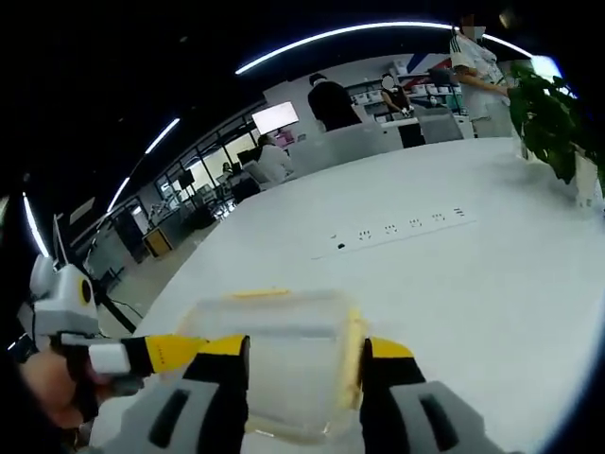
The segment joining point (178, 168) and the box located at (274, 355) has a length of 6001 millimetres.
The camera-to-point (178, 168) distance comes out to 4519 millimetres.
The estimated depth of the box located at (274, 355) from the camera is 167 millimetres.
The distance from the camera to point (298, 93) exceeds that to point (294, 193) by 2797 millimetres.
